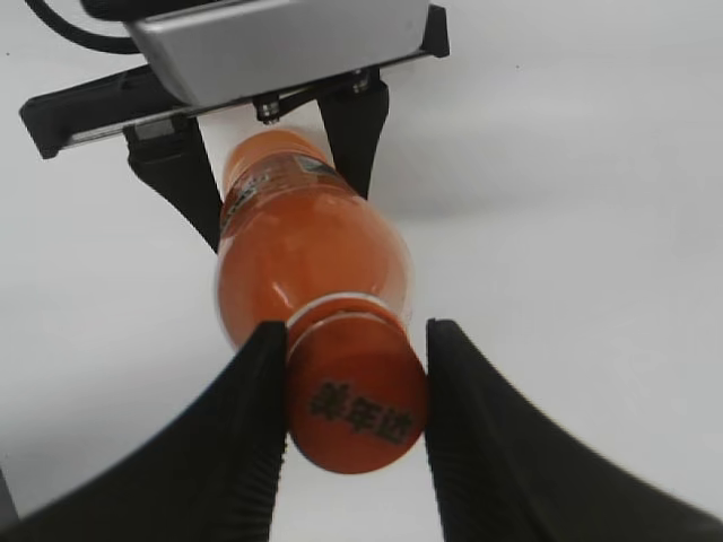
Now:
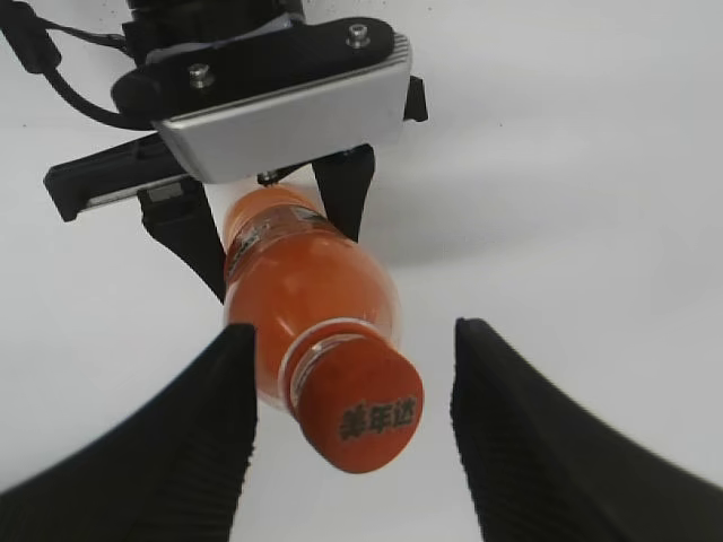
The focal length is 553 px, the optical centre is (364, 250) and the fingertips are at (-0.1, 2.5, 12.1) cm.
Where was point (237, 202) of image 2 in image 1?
[237, 148]
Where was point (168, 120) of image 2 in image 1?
[143, 21]
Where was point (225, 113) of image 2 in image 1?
[212, 14]
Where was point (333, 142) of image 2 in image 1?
[340, 62]
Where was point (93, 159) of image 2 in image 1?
[74, 91]
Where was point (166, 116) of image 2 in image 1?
[141, 17]
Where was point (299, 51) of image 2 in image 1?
out of view
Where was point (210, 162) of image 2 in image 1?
[194, 77]
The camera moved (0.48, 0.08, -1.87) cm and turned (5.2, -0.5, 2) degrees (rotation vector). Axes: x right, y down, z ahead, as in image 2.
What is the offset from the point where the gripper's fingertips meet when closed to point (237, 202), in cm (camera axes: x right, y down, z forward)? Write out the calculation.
In image 1: (237, 148)
Lens distortion: small
With the camera's turn undone = (237, 148) rotated by (-5.2, 0.5, -2) degrees = (241, 204)
Parallax in x = 241 - 237 = 4 px, too small to triangulate
Estimated depth ≈ 31.3 cm
Right of the camera = (x - centre x) * depth / focal length = (237 - 364) * 31.3 / 553 = -7.2 cm
Down from the camera = (y - centre y) * depth / focal length = (202 - 250) * 31.3 / 553 = -2.7 cm
Offset = (right, down, depth) - fingertips = (-7.2, -2.7, 31.3) - (-0.1, 2.5, 12.1) = (-7.1, -5.2, 19.2) cm
Would closing now pinch that exact spot? no
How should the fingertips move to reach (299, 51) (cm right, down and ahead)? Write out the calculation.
In image 1: out of view, so can't triangulate
Estimated depth ≈ 14.5 cm
Right of the camera = (x - centre x) * depth / focal length = (299 - 364) * 14.5 / 553 = -1.7 cm
Down from the camera = (y - centre y) * depth / focal length = (51 - 250) * 14.5 / 553 = -5.2 cm
Offset = (right, down, depth) - fingertips = (-1.7, -5.2, 14.5) - (-0.1, 2.5, 12.1) = (-1.6, -7.7, 2.4) cm
Would closing now pinch that exact spot? no
